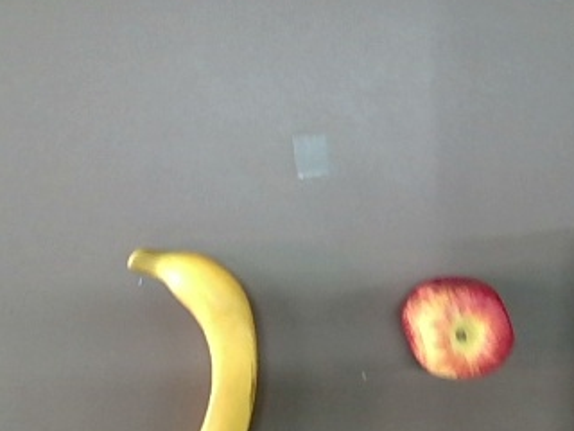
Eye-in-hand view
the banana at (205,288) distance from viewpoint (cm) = 48.9
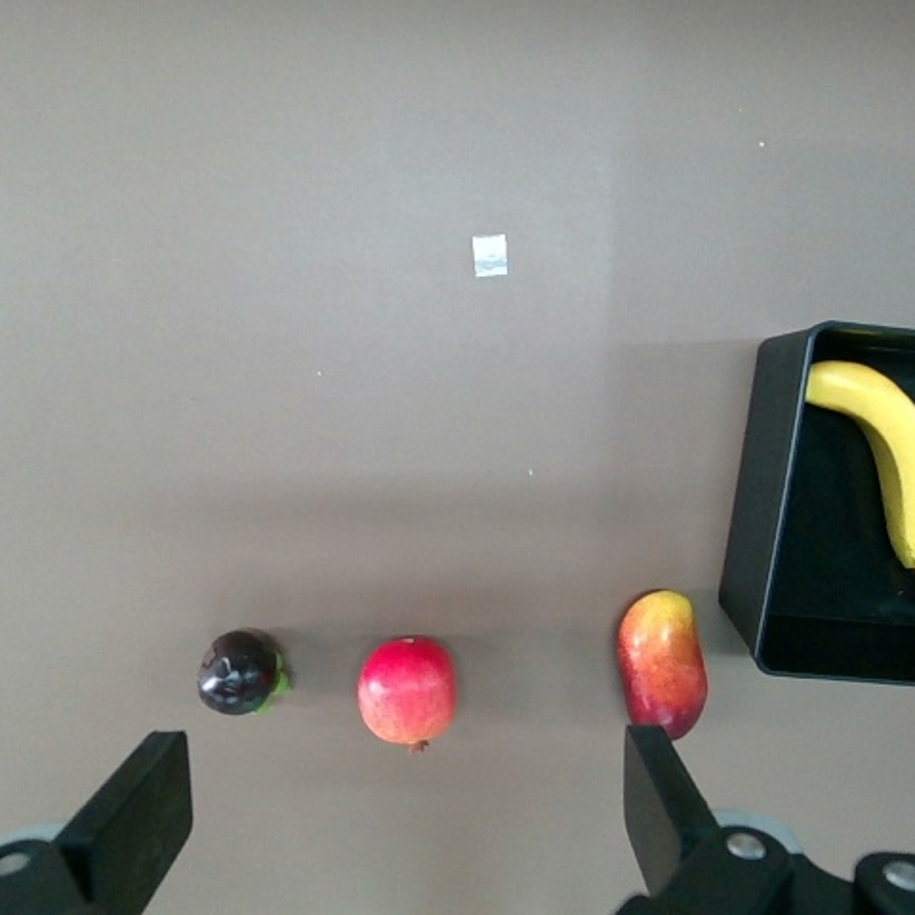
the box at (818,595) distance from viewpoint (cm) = 59.9
